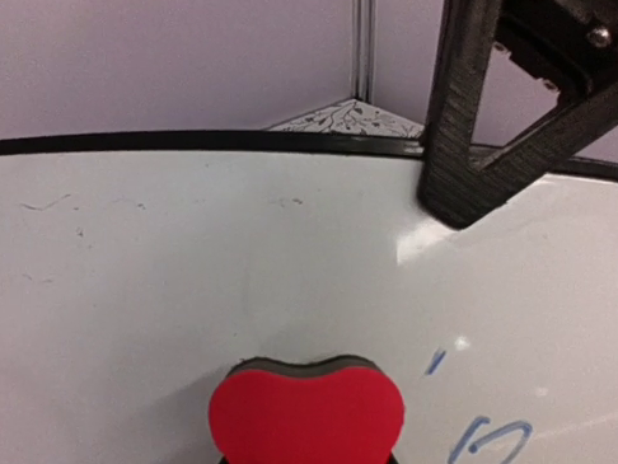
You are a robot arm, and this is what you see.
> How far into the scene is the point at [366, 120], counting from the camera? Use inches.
27.8 inches
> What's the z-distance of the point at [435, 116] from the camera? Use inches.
4.0 inches
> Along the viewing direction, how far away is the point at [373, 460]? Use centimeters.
7.5 centimeters
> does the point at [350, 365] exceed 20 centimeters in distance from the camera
no
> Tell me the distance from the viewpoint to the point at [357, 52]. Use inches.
30.3 inches
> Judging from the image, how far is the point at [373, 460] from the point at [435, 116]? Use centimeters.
8.0 centimeters
